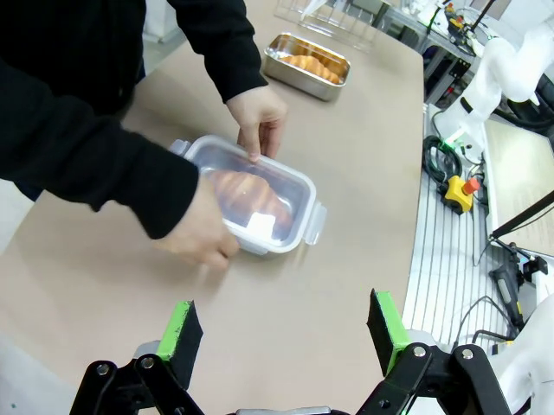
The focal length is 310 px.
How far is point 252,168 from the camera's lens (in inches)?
18.13

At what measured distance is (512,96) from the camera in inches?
24.83

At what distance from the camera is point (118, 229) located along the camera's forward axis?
0.407m

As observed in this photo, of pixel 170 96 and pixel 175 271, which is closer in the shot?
pixel 175 271

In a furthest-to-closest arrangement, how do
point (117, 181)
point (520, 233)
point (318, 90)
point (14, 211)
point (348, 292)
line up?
point (14, 211), point (520, 233), point (318, 90), point (348, 292), point (117, 181)

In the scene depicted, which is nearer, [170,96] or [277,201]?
[277,201]

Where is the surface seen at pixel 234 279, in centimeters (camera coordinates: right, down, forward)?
(-5.9, 9.2, 42.0)

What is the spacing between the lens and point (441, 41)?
4.249 ft

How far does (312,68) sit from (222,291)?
499mm

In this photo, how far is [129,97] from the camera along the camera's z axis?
1.708ft

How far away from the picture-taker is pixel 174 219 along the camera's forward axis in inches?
11.66

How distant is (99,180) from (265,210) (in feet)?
0.789

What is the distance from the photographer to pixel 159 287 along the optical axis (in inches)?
15.24

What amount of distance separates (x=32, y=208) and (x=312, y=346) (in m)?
0.463

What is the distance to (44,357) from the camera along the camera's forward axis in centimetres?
29.7

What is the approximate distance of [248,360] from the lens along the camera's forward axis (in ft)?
1.226

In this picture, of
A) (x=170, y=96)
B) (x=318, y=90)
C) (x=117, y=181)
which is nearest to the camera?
(x=117, y=181)

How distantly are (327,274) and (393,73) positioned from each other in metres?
0.651

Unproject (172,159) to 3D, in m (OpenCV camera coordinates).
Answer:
(-0.103, -0.052, 0.295)

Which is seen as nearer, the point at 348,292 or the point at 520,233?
the point at 348,292

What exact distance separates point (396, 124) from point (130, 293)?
64.7 cm

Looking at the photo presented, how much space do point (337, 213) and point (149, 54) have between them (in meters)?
1.986

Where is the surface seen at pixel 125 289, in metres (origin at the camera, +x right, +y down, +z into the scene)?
(-0.201, 0.101, 0.373)
